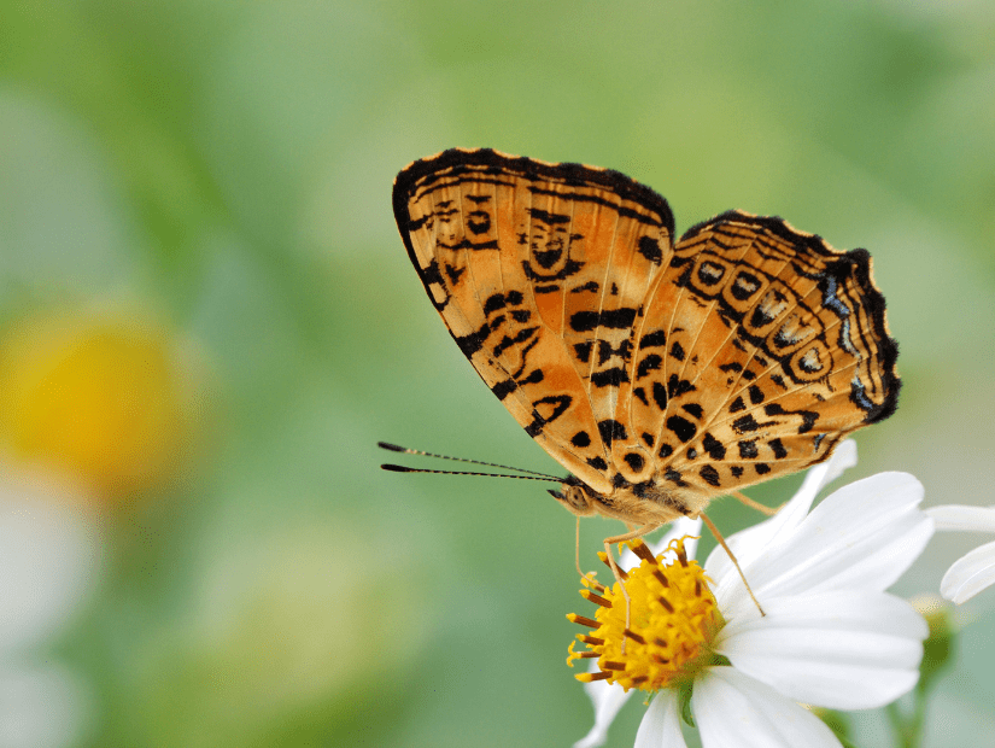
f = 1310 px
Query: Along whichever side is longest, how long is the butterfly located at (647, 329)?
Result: roughly 32 mm
